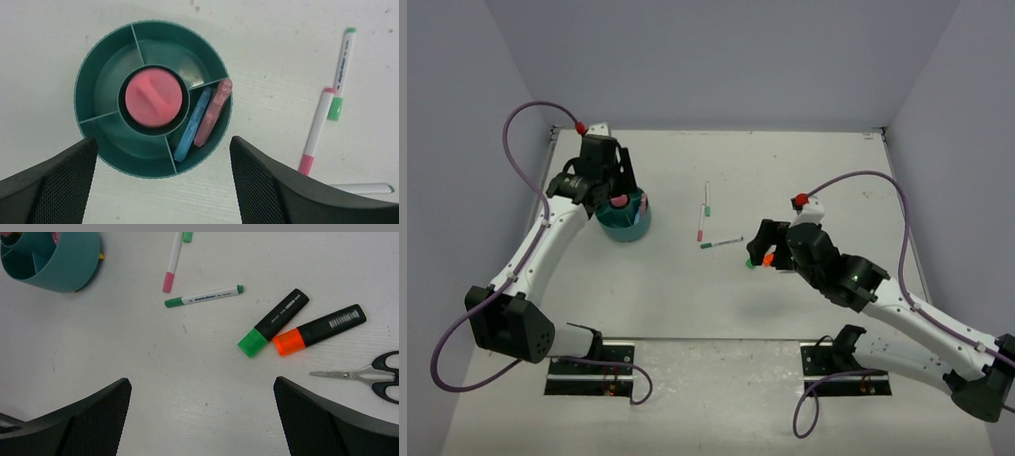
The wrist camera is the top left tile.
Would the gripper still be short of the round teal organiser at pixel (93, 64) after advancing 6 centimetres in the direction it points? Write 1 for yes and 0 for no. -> 1
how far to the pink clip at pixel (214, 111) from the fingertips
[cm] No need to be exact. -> 12 centimetres.
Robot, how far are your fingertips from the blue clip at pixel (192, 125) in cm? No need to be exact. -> 13 centimetres.
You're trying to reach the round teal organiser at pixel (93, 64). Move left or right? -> Left.
